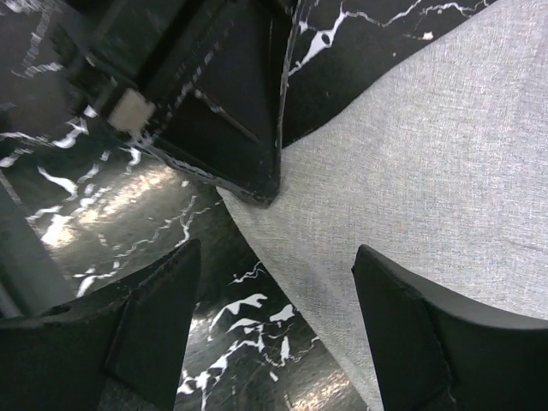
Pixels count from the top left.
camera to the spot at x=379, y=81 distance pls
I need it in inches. 8.0 in.
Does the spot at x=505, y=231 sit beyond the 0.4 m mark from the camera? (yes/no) No.
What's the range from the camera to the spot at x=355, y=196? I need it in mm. 191 mm.
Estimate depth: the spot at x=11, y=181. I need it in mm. 181 mm.
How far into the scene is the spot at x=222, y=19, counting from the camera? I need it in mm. 87 mm.
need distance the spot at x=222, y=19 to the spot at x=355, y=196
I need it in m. 0.128 m.
